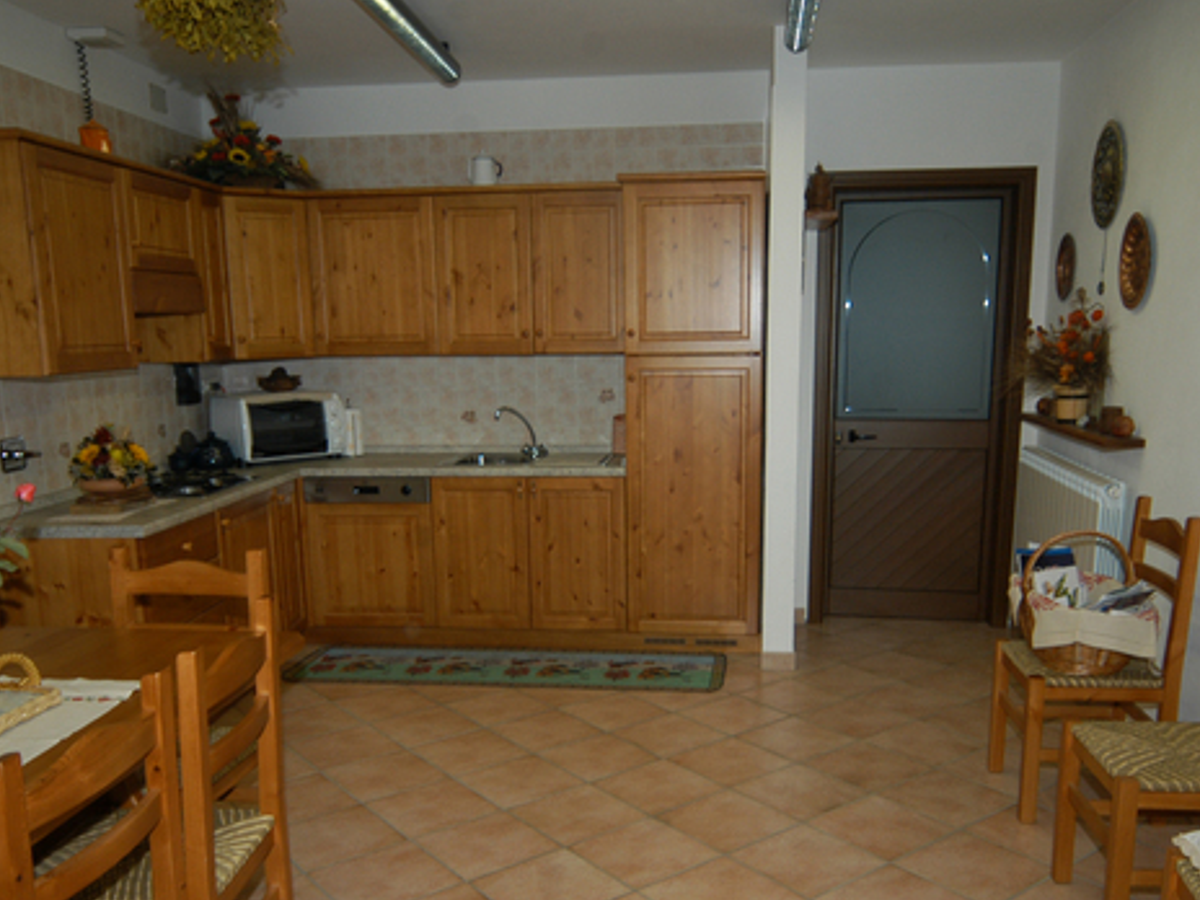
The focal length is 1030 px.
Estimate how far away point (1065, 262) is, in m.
4.47
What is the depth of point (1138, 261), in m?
3.60
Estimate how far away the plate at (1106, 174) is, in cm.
385.4
